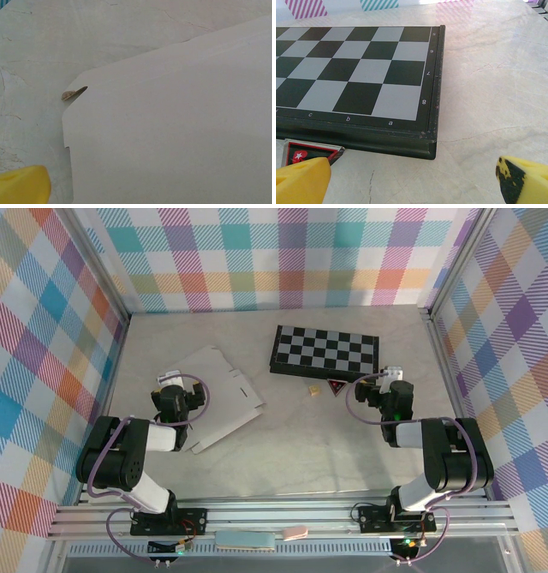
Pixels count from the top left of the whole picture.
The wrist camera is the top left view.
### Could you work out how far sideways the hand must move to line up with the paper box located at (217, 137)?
Right by 3.7 cm.

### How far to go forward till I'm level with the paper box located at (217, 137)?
7.1 cm.

